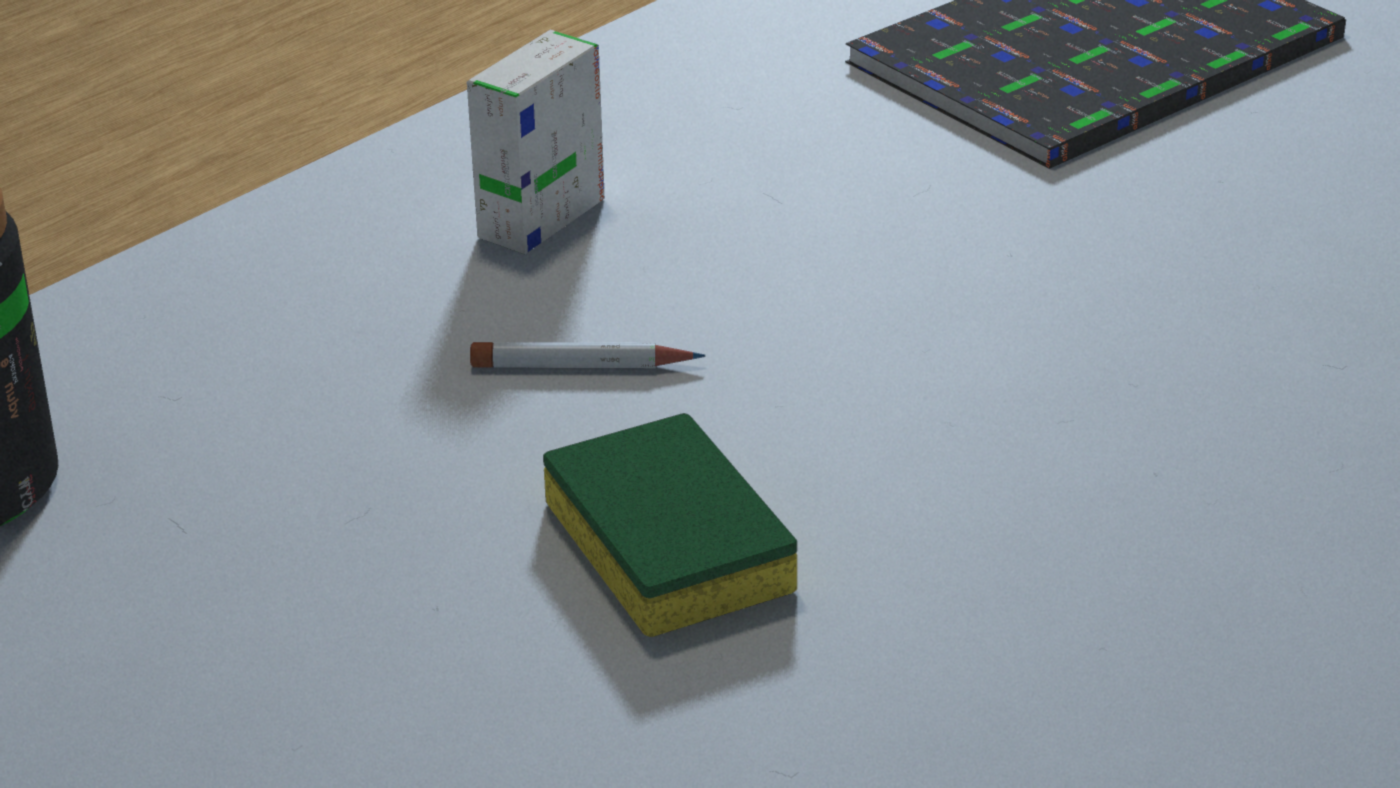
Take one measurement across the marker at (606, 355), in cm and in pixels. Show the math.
True size ~ 10.7 cm
Opposite edges: (470, 355), (705, 355)
Size in pixels = 705 - 470 = 235 px
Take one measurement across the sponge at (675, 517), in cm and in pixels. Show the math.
True size ~ 7.4 cm
Opposite edges: (599, 574), (737, 472)
Size in pixels = sqrt((737 - 599)**2 + (574 - 472)**2) = 172 px
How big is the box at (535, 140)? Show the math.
True size ~ 9.8 cm
Opposite edges: (532, 41), (539, 243)
Size in pixels = sqrt((539 - 532)**2 + (243 - 41)**2) = 202 px
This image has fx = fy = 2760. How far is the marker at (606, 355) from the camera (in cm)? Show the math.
Depth = focal length * true size / size in pixels = 2760 * 10.7 / 235 = 125.7 cm
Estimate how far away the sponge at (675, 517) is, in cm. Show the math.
Depth = focal length * true size / size in pixels = 2760 * 7.4 / 172 = 118.7 cm
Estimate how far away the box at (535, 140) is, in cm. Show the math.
Depth = focal length * true size / size in pixels = 2760 * 9.8 / 202 = 133.9 cm
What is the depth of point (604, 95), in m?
1.487
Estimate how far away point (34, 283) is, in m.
3.042
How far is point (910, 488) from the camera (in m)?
1.184
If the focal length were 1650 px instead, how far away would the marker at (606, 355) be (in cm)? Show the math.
Depth = focal length * true size / size in pixels = 1650 * 10.7 / 235 = 75.1 cm
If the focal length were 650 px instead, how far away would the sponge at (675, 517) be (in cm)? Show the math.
Depth = focal length * true size / size in pixels = 650 * 7.4 / 172 = 28.0 cm
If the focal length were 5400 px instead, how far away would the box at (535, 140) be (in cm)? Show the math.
Depth = focal length * true size / size in pixels = 5400 * 9.8 / 202 = 262.0 cm
